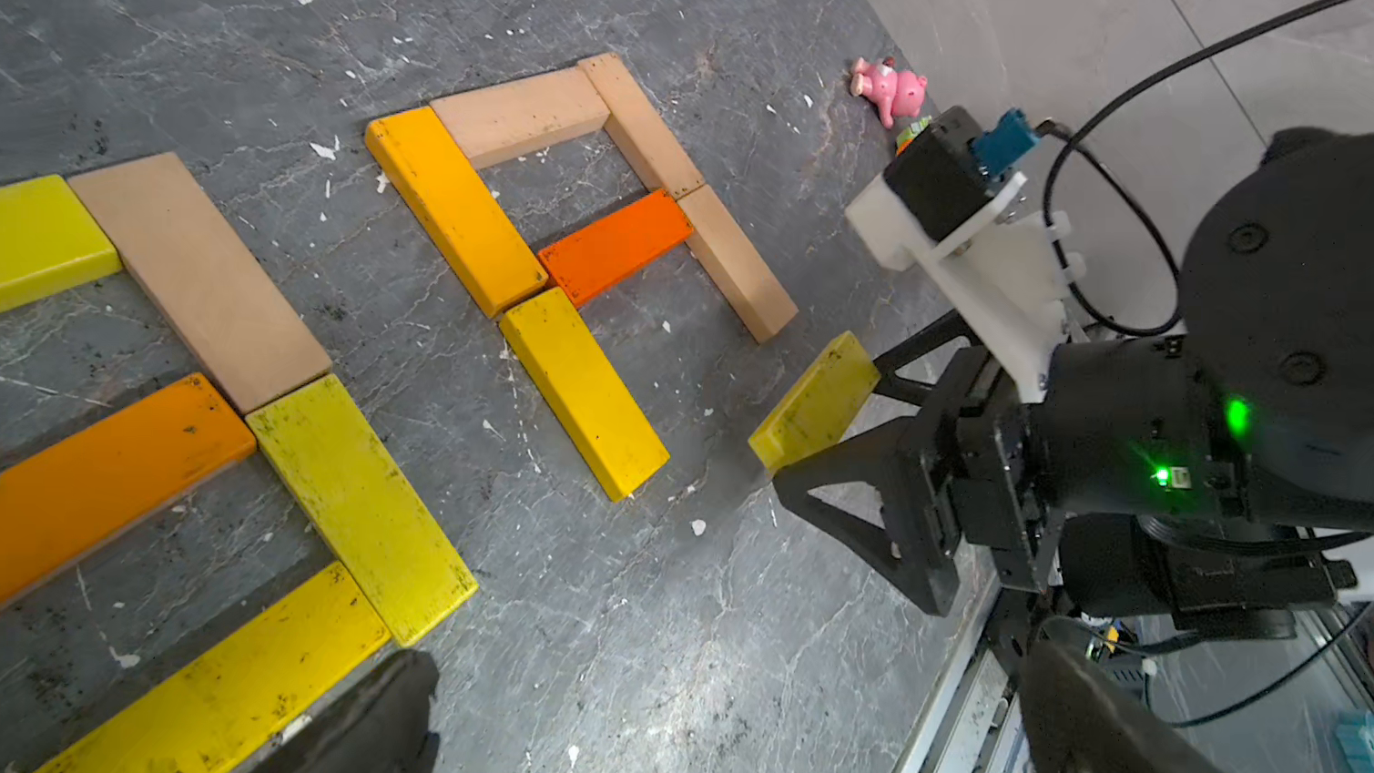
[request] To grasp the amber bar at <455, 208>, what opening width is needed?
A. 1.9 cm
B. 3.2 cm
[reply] B.
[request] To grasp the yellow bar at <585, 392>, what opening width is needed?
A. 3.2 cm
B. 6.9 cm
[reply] A.
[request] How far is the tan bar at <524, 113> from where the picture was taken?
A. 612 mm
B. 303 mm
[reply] B.
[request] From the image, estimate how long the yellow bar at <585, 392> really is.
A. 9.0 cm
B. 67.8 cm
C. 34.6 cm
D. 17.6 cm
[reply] A.
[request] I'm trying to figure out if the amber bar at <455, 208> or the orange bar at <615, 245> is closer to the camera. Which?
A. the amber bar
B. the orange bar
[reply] A.
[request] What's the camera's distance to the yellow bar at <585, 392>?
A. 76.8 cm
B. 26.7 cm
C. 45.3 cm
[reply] B.
